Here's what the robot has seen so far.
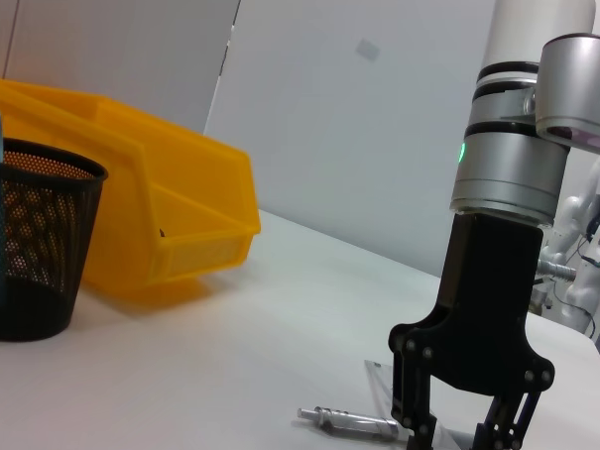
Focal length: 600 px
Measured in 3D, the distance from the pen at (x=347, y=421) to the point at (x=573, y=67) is 23.4 centimeters.
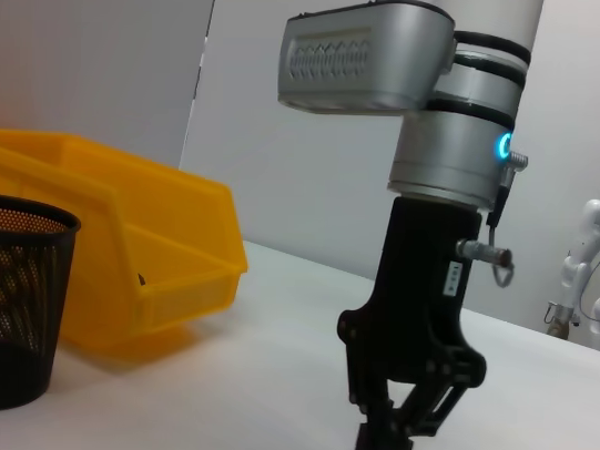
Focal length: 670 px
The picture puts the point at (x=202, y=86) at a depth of 89.0 centimeters.
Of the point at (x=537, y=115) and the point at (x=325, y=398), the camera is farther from the point at (x=537, y=115).
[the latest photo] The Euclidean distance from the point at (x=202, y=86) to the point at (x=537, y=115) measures 176.4 centimeters.
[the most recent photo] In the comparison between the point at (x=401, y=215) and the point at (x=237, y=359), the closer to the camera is the point at (x=401, y=215).
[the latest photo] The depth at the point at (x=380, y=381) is 33.4 centimeters.
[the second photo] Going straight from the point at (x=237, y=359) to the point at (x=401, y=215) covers 24.2 centimeters.
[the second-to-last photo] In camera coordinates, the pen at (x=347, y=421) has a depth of 37.0 centimeters.
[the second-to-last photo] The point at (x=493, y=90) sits 33.3 centimeters from the camera.
